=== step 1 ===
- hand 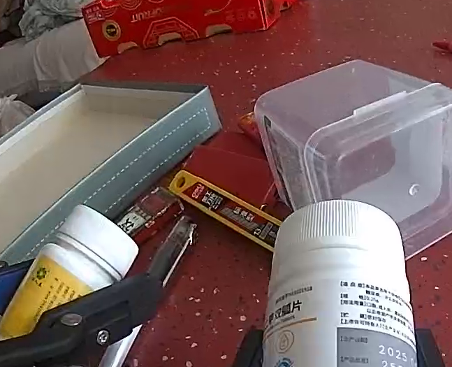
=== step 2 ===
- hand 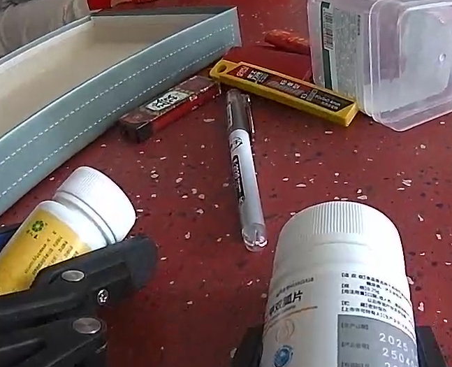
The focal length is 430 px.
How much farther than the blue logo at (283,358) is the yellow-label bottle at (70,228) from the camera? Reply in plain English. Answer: The difference in camera distance, the yellow-label bottle at (70,228) minus the blue logo at (283,358), is 5.3 centimetres.
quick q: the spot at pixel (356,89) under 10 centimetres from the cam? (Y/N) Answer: N.
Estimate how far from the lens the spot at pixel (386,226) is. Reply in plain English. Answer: The distance between the lens and the spot at pixel (386,226) is 11.6 centimetres.
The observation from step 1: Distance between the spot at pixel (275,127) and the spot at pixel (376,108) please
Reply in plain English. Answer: The vector from the spot at pixel (275,127) to the spot at pixel (376,108) has a length of 4.5 centimetres.
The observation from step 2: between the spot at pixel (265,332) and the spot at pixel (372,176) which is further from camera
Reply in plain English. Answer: Checking the spot at pixel (265,332) against the spot at pixel (372,176), the farther from the camera turns out to be the spot at pixel (372,176).
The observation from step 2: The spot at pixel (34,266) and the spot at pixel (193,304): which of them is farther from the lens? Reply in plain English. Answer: Of the spot at pixel (34,266) and the spot at pixel (193,304), the more remote from the camera is the spot at pixel (193,304).
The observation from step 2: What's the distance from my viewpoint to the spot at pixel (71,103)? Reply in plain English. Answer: The distance between the camera and the spot at pixel (71,103) comes out to 23.7 centimetres.
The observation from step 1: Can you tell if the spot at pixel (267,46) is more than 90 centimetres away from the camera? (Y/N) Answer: N.
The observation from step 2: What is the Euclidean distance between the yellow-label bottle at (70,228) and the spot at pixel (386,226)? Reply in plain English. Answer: Straight-line distance, the yellow-label bottle at (70,228) to the spot at pixel (386,226): 10.1 centimetres.
